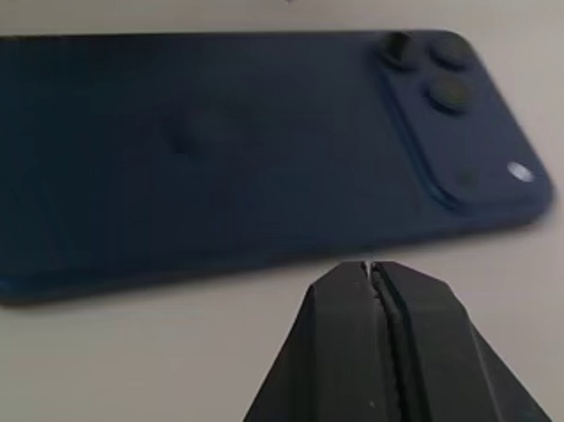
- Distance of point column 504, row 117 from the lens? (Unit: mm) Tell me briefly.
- Point column 504, row 117 sits 220 mm from the camera.
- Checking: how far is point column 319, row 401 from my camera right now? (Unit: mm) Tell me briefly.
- The camera sees point column 319, row 401 at a depth of 63 mm.
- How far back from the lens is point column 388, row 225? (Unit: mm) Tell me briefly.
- From the lens, point column 388, row 225 is about 185 mm away.
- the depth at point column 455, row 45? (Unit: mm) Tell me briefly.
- The estimated depth of point column 455, row 45 from the camera is 231 mm.
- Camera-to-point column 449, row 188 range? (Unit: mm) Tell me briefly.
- Point column 449, row 188 is at a depth of 194 mm.
